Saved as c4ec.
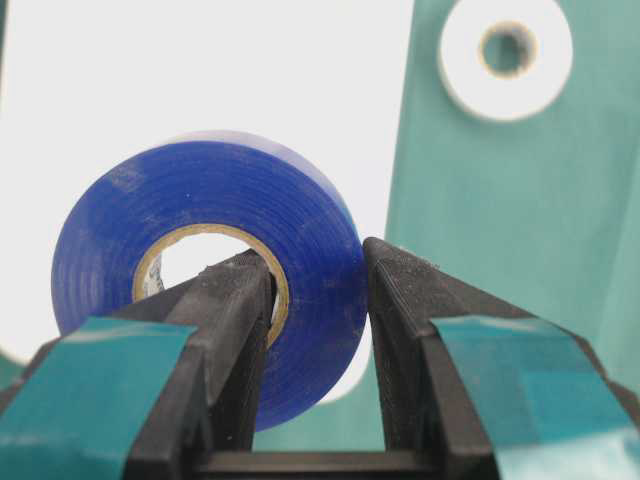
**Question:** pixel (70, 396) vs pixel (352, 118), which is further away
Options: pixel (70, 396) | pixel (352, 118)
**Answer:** pixel (352, 118)

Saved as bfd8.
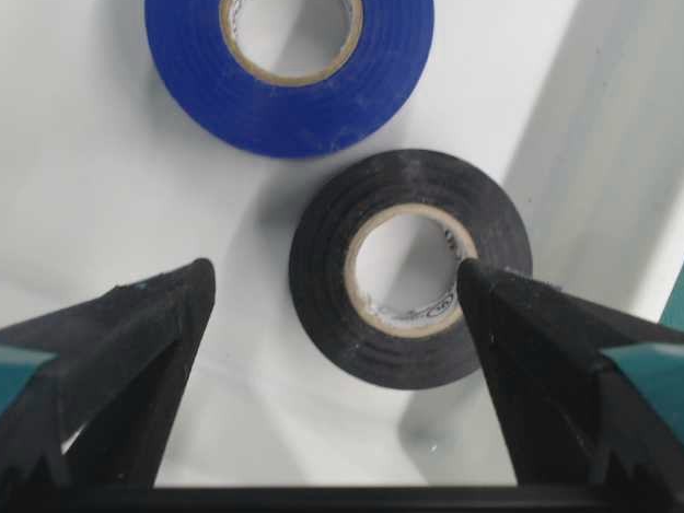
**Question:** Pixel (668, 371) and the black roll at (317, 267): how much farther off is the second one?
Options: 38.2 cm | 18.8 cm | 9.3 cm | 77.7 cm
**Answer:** 9.3 cm

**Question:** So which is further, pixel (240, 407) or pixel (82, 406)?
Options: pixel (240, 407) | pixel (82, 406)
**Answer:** pixel (240, 407)

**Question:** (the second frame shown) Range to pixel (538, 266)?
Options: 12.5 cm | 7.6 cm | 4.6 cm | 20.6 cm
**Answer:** 20.6 cm

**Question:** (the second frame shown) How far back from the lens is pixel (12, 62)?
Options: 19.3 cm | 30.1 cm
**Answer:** 19.3 cm

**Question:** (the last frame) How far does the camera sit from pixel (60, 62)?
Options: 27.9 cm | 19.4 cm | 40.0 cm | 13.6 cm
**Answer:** 19.4 cm

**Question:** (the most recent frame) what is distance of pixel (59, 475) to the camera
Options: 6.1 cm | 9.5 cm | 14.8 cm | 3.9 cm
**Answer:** 9.5 cm

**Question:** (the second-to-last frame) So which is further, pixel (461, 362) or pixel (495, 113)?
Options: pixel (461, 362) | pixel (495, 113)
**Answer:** pixel (495, 113)

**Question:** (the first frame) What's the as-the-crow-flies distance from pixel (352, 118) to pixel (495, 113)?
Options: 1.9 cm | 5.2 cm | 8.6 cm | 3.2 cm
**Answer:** 8.6 cm

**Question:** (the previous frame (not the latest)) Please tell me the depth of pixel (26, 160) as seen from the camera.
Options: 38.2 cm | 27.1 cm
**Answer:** 38.2 cm

